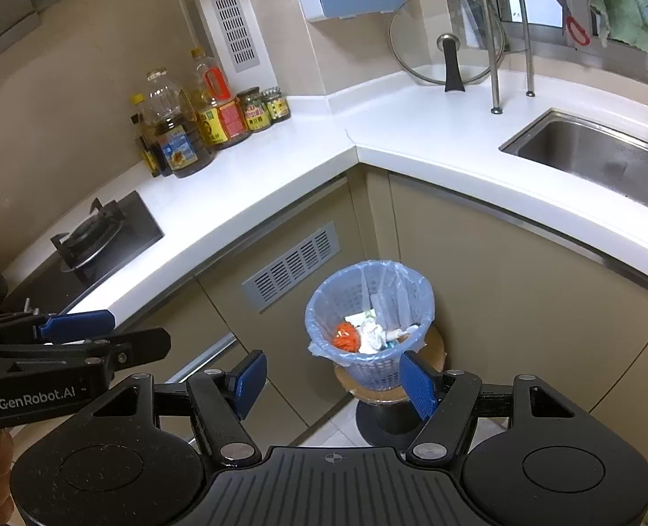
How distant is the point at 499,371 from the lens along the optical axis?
25.07 inches

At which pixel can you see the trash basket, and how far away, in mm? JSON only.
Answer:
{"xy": [371, 326], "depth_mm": 664}

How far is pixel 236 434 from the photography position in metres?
0.062

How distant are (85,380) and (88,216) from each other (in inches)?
32.34

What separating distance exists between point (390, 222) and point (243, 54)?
25.24 inches

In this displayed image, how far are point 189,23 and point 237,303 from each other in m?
0.861

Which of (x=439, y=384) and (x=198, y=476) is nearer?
(x=198, y=476)

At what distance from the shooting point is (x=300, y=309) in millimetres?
706

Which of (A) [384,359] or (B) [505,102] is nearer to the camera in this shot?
(A) [384,359]

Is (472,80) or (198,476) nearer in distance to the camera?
(198,476)

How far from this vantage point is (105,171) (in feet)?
2.620

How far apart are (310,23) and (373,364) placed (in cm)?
77.6

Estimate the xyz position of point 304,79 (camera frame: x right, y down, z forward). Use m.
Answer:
(-0.052, -0.489, 0.778)

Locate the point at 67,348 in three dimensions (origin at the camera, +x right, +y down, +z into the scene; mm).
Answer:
(-110, 35, 106)

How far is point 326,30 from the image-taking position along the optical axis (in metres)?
0.670

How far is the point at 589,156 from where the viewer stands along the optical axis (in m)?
0.572

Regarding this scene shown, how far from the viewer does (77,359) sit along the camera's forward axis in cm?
10.1

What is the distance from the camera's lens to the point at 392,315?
723 millimetres
